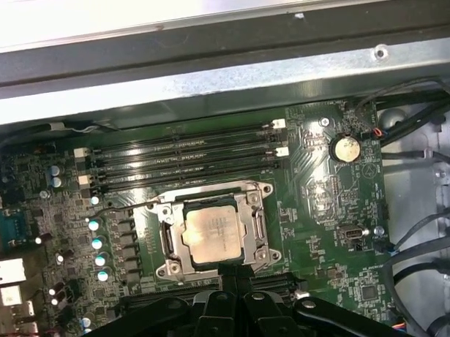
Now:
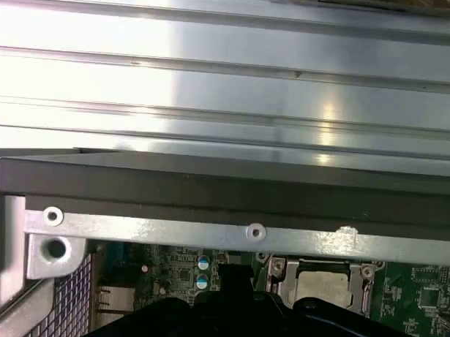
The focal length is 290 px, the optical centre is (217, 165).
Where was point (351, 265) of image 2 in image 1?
[236, 196]
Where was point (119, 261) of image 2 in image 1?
[17, 240]
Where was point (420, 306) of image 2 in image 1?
[318, 222]
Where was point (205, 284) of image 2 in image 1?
[100, 243]
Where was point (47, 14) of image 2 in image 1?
out of view
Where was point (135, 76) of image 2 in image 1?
hidden
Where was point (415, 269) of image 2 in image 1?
[304, 187]
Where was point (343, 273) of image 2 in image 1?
[229, 204]
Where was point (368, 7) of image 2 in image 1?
out of view
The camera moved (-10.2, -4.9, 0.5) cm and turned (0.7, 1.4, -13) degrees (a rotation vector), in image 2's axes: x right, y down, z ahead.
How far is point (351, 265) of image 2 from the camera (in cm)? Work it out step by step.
Same point in image 1: (236, 196)
Lens distortion: small
Without the rotation = (236, 196) rotated by (-0.7, -1.4, 13) degrees = (221, 202)
Disparity in x = 221 - 351 = -130 px
Pixels from centre = 221 - 217 = 4 px
Depth = (focal length · move right - pixels from centre · move ahead) / disparity = (290 · (-10.2) - 4 · 0.5) / (-130) = (-2958 - 2) / (-130) = -2960 / (-130) = 22.8 cm
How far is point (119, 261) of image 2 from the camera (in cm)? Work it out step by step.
Same point in image 1: (17, 240)
Lens distortion: small
Without the rotation = (17, 240) rotated by (-0.7, -1.4, 13) degrees = (-7, 196)
Disparity in x = -7 - 119 = -126 px
Pixels from centre = -7 - 217 = -224 px
Depth = (focal length · move right - pixels from centre · move ahead) / disparity = (290 · (-10.2) - (-224) · 0.5) / (-126) = (-2958 - (-112)) / (-126) = -2846 / (-126) = 22.6 cm
